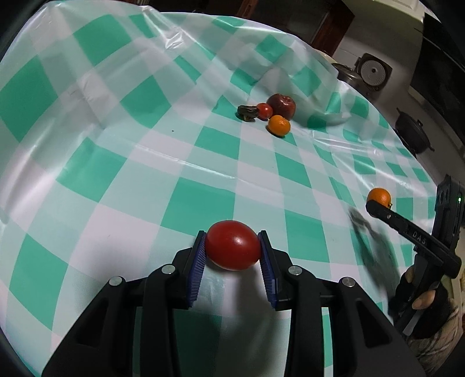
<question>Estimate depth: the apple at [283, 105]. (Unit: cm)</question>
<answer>Roughly 32.7 centimeters from the viewpoint.</answer>
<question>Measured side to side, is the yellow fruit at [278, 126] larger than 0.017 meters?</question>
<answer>yep</answer>
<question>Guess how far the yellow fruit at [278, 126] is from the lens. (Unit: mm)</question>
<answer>The camera is 292 millimeters from the yellow fruit at [278, 126].</answer>
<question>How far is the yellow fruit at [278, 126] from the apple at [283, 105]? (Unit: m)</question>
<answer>Best guess: 0.076 meters.</answer>
